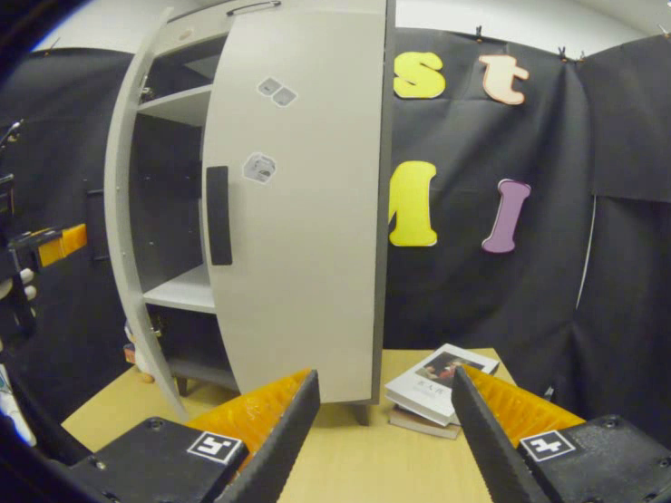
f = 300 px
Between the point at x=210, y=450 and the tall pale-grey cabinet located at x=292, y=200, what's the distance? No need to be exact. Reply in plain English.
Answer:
A string stretched from the point at x=210, y=450 to the tall pale-grey cabinet located at x=292, y=200 would measure 37 cm.
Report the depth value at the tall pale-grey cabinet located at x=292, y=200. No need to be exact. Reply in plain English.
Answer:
Looking through the camera, the tall pale-grey cabinet located at x=292, y=200 is about 40 cm away.
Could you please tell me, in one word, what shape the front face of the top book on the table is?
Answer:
Rectangular
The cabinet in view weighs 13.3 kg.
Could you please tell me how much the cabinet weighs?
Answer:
The cabinet weighs 13.3 kg.
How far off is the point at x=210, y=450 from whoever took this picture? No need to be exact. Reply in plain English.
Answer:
The camera depth at the point at x=210, y=450 is 6 cm.
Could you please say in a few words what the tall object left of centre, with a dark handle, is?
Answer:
A pale-grey cabinet
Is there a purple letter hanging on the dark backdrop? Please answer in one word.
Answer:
Yes
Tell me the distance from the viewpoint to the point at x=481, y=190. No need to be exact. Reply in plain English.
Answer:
As far as I can tell, the point at x=481, y=190 is 88 cm from the camera.
